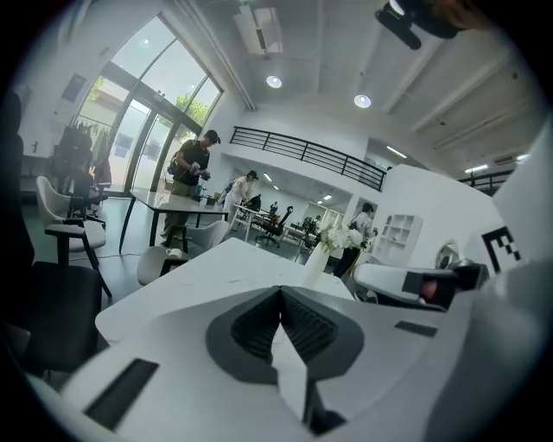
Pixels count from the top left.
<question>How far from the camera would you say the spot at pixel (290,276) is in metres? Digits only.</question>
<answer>0.56</answer>
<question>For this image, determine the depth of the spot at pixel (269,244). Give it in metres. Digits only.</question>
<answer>3.33</answer>
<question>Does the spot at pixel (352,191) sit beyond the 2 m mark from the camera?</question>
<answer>yes</answer>
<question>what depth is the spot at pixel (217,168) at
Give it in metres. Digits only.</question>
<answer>4.39</answer>
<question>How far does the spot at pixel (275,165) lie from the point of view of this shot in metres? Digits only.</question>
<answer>4.13</answer>
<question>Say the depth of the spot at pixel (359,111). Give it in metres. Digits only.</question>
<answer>3.41</answer>
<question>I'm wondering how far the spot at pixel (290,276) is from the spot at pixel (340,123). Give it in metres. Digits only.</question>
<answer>5.25</answer>
